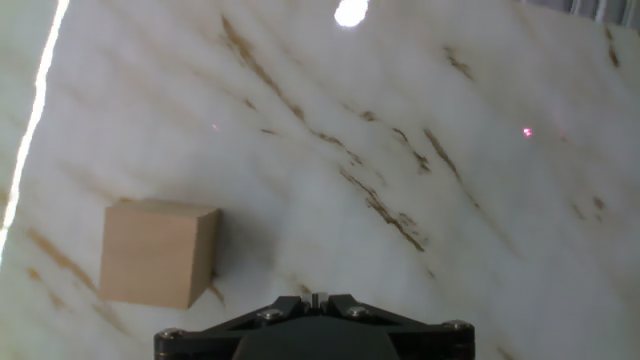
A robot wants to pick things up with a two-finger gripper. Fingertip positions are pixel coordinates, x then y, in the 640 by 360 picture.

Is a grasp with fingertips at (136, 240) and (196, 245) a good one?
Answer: No

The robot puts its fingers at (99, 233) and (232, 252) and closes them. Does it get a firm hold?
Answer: Yes

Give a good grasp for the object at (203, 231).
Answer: [[101, 235], [229, 260]]

